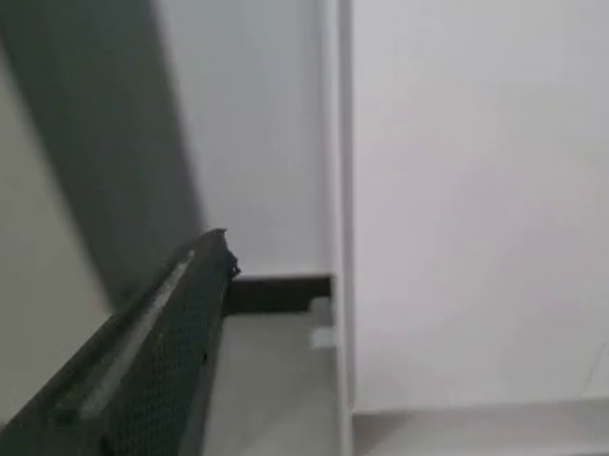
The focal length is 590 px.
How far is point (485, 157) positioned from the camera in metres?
0.330

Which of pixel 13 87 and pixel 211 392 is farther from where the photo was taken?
pixel 211 392

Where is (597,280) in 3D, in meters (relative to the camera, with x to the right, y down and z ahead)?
(0.210, 0.037, 0.392)

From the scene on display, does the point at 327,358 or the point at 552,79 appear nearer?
the point at 552,79

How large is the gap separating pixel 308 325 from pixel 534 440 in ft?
0.991

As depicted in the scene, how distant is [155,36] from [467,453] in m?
0.473

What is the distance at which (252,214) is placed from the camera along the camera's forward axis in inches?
25.60

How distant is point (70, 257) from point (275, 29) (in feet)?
0.847

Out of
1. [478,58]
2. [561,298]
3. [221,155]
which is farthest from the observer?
[221,155]

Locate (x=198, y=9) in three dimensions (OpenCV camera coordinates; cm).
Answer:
(-8.4, -17.8, 51.7)

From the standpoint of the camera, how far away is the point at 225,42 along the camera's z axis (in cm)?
53.2

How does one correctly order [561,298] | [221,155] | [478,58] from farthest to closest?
[221,155] > [561,298] > [478,58]

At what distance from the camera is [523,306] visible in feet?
1.345

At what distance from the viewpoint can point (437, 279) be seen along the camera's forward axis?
393mm

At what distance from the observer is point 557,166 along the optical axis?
1.090 feet

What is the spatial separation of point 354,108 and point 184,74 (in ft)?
0.925

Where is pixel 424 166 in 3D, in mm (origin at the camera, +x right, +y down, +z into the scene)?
(70, -36, 335)

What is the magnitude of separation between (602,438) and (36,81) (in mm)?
562

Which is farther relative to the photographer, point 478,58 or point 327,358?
point 327,358

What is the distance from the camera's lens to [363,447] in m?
0.574

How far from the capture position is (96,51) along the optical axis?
399 millimetres

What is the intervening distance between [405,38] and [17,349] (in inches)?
13.57

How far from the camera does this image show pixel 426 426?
58.1 centimetres
